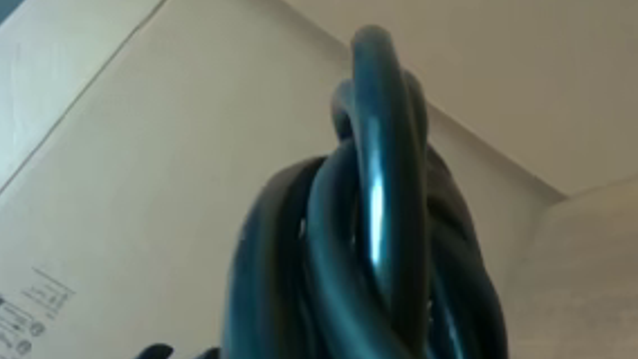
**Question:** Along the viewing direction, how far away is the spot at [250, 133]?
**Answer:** 116.0 centimeters

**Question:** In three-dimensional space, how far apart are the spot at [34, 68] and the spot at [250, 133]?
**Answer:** 37.4 centimeters

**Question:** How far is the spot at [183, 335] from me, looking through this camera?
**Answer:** 112.8 centimeters

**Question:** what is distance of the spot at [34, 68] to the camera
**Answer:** 121.7 centimeters

